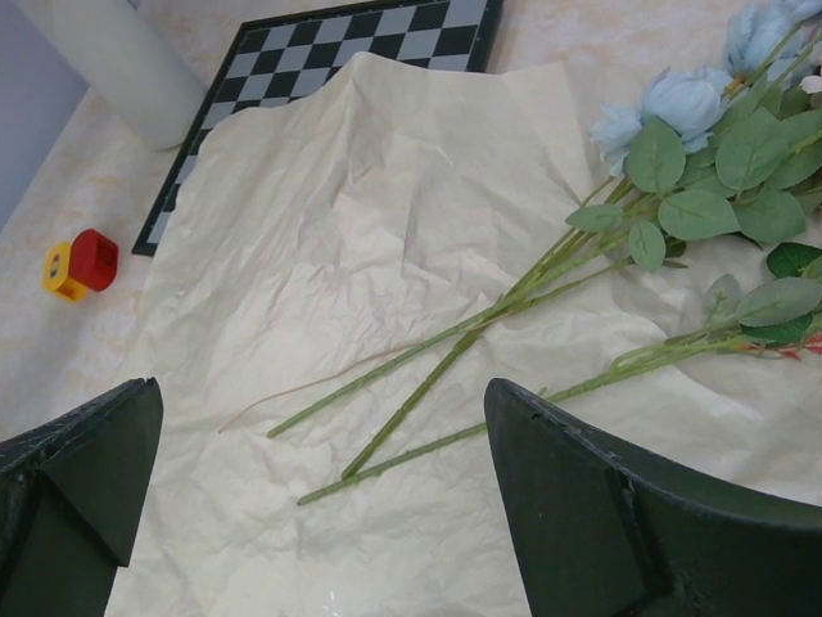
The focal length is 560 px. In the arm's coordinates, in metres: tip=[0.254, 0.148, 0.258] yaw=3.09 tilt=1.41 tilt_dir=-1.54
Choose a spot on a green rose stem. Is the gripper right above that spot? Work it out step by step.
Green rose stem: at (558, 262)
Where the gripper would land: (489, 524)
Gap right in the picture ≈ 0.073 m
Gap up in the picture ≈ 0.160 m
Picture right, in the arm's axes = (cos(yaw), sin(yaw)) = (cos(3.09), sin(3.09)) = (-0.999, 0.052)
Picture up, in the arm's axes = (-sin(yaw), cos(yaw)) = (-0.052, -0.999)
Move = gap right · picture right + gap up · picture up = 0.073 · (-0.999, 0.052) + 0.160 · (-0.052, -0.999) = (-0.081, -0.156) m
Goal = tip + move = (0.254, 0.148) + (-0.081, -0.156) = (0.173, -0.008) m
Distance to move = √((-0.081)² + (-0.156)²) = 0.176 m
Lined up (within 0.02 m)? 0.176 ≥ 0.02, so no
